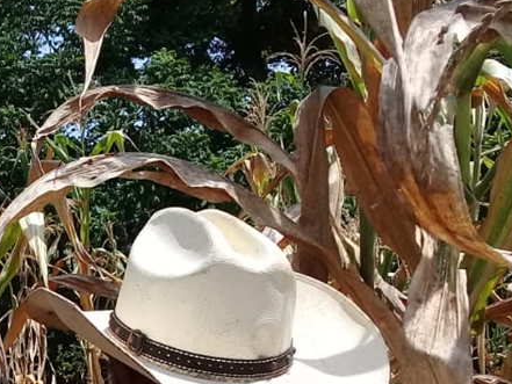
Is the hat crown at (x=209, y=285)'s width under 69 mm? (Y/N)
N

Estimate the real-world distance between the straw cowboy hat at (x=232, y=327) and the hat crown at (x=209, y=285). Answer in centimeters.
4.6 cm

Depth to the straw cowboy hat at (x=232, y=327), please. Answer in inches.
58.7 in

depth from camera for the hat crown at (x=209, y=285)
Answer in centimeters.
149.1 cm

